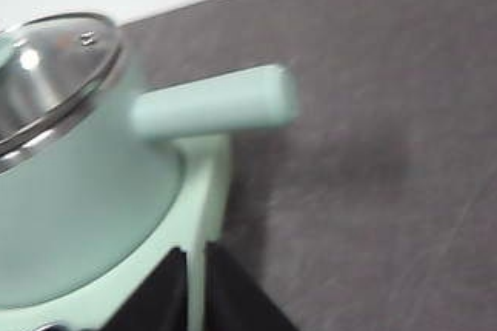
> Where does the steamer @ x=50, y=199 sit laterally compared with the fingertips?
6.9 centimetres to the left
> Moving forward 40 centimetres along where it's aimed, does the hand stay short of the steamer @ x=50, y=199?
nope
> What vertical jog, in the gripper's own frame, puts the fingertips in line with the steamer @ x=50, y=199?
9.2 centimetres down
